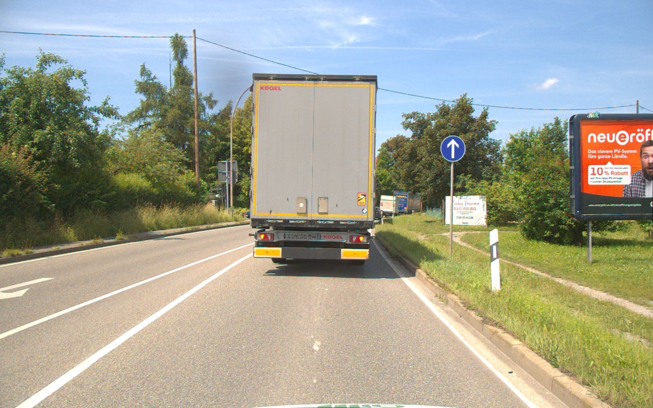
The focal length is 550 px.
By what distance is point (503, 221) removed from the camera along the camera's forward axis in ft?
109

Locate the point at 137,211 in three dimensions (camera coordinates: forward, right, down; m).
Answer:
(24.36, -8.63, 0.48)

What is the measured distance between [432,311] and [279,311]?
7.18 feet

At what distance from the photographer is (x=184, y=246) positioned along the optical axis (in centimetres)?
1811

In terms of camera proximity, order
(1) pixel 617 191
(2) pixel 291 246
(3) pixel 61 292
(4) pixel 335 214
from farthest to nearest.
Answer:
1. (1) pixel 617 191
2. (2) pixel 291 246
3. (4) pixel 335 214
4. (3) pixel 61 292

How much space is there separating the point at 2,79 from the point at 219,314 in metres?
15.5

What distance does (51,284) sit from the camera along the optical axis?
9.69m

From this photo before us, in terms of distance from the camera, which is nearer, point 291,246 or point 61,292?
point 61,292

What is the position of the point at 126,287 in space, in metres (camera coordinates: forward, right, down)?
(9.60, -3.60, 1.44)

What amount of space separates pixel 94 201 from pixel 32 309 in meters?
14.8

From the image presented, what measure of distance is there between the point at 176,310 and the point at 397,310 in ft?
10.2

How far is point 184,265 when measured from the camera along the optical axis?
12905 mm

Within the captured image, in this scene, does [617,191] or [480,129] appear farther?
[480,129]

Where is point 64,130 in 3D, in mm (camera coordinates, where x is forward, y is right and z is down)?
(18989, -9255, -2308)

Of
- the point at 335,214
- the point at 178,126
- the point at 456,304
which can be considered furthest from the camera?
the point at 178,126

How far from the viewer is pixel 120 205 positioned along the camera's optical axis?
927 inches

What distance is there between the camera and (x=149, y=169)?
1093 inches

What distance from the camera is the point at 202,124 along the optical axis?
42.1 m

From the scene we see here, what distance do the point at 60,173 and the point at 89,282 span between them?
11627 millimetres

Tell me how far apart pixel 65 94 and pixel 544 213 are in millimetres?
18513

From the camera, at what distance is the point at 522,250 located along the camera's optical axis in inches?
754

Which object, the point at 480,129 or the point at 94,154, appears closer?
the point at 94,154

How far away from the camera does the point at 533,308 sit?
267 inches
